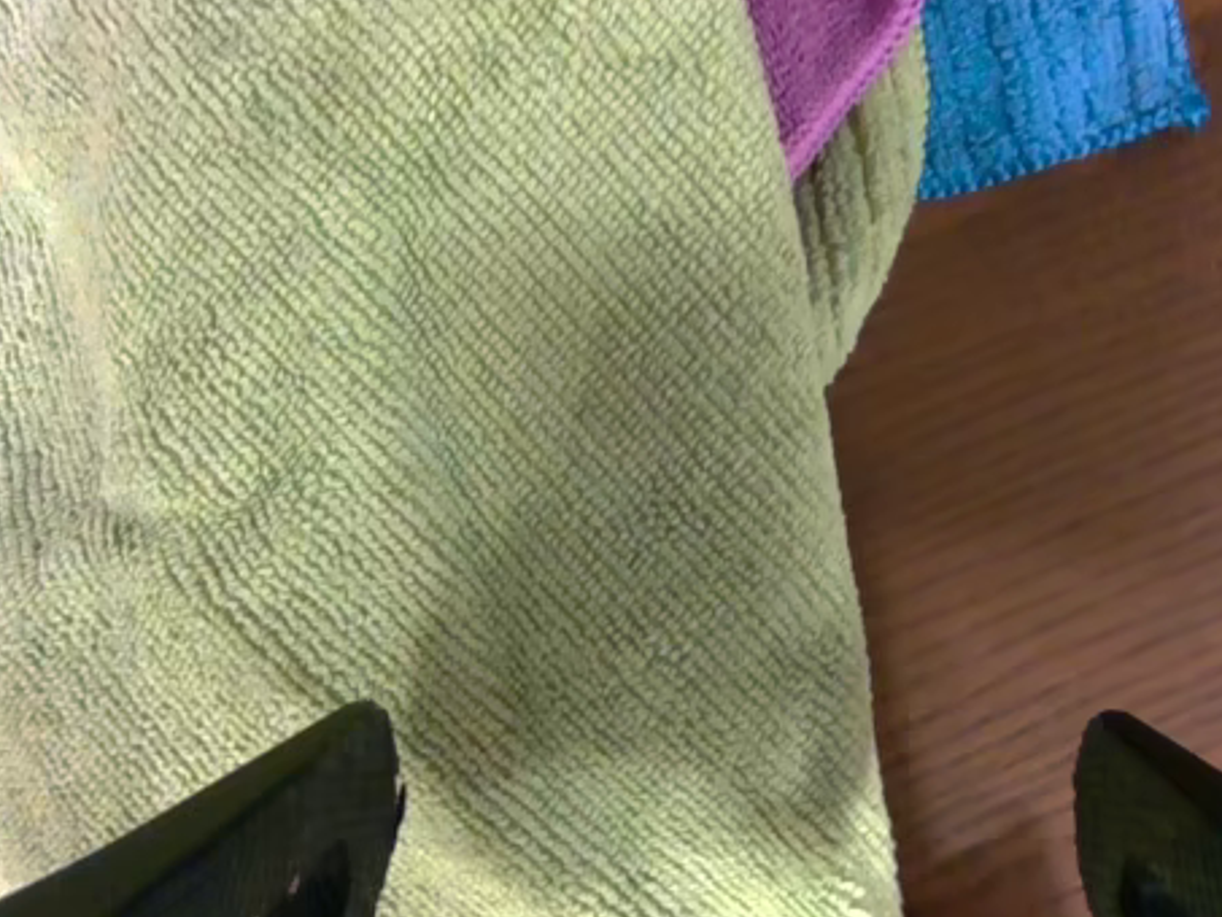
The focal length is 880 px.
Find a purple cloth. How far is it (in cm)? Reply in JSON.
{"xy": [834, 20], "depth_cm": 13.1}
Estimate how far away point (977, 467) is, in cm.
15.0
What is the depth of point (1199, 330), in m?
0.15
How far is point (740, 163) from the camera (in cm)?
11.1
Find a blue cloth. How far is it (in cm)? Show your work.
Pixel: (1056, 47)
Edge pixels: (932, 87), (1196, 87)
Size in the image = 1196 - 932 = 264 px
Actual size ≈ 4.6 cm
Distance from the camera = focal length * actual size / size in the image = 880 * 4.6 / 264 = 15.3 cm
